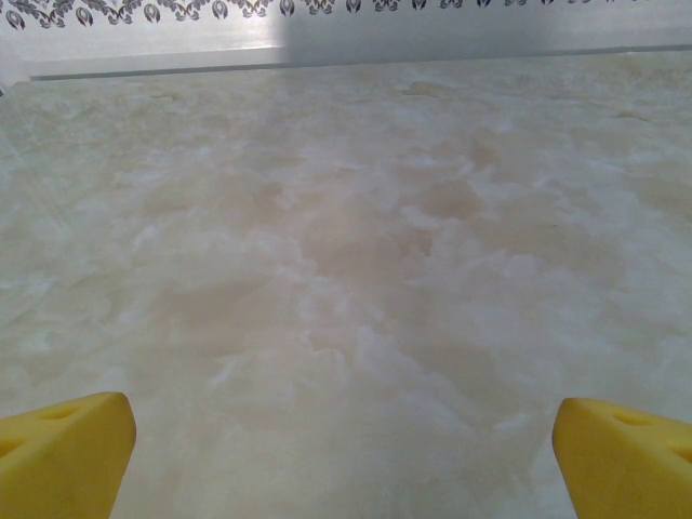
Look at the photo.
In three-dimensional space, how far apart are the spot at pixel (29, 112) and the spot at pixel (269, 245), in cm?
roughly 27.1 centimeters

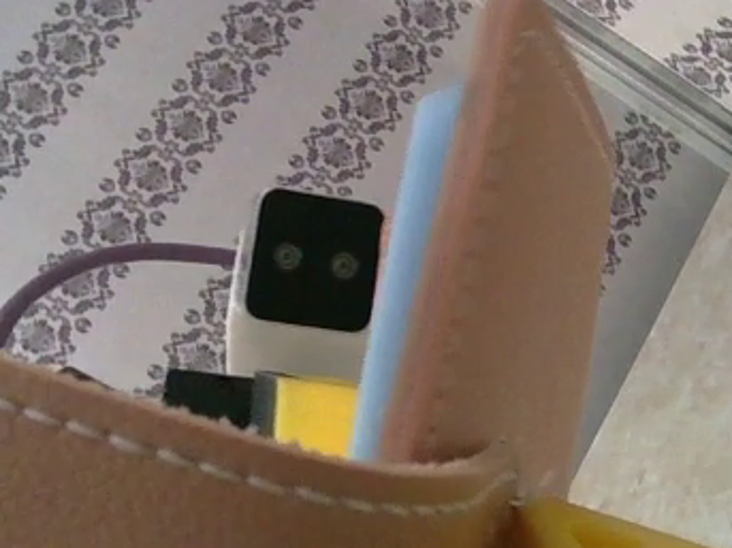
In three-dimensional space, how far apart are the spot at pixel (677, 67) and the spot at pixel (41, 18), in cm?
roughly 63.7 centimeters

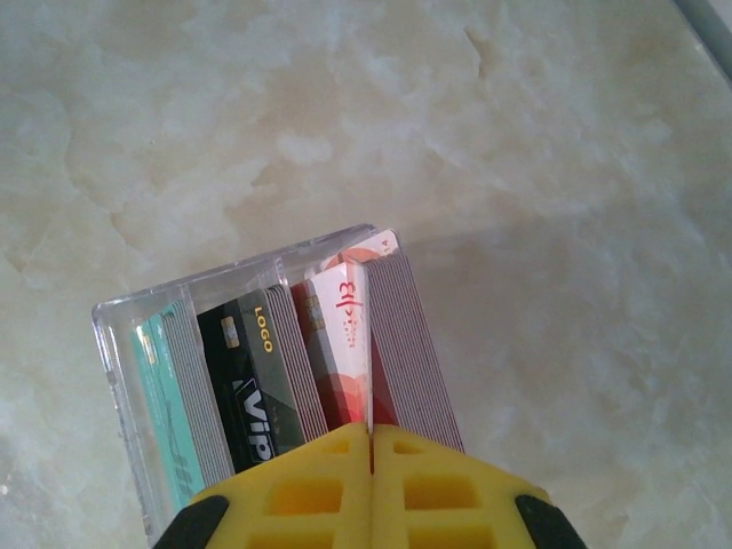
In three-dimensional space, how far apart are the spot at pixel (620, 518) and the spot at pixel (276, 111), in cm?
roughly 25.6 centimeters

